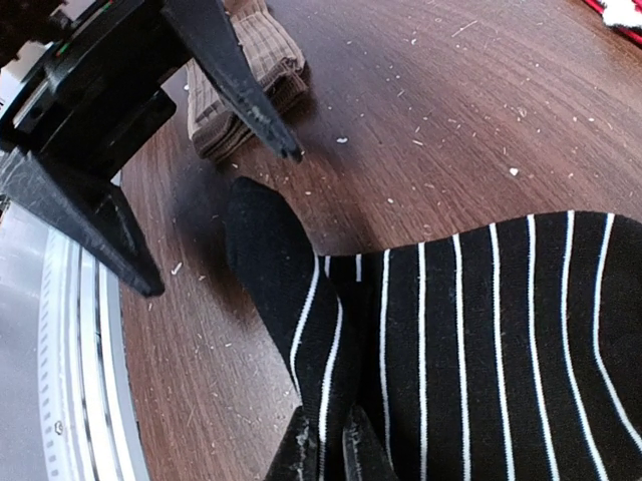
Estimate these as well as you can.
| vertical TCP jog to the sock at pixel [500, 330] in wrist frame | Up 3.1 cm. |
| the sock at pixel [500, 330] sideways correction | Right 4.6 cm. |
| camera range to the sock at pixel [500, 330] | 8.2 cm. |
